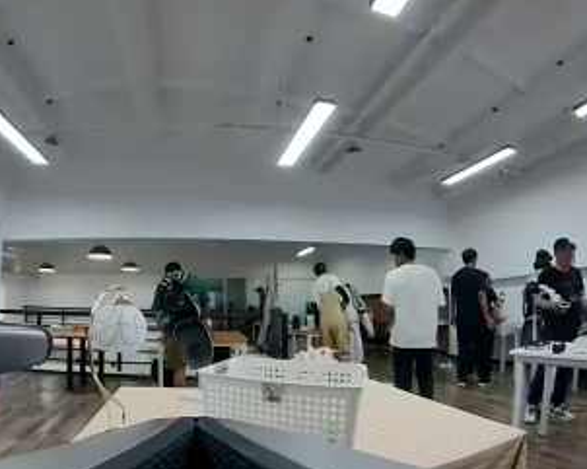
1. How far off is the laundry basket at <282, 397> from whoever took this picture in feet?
1.7
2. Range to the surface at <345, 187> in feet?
17.0
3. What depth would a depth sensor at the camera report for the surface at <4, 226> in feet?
10.0
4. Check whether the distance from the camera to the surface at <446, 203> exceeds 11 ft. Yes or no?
yes
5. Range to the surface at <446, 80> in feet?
10.6
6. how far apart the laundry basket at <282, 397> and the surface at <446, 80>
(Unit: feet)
12.5
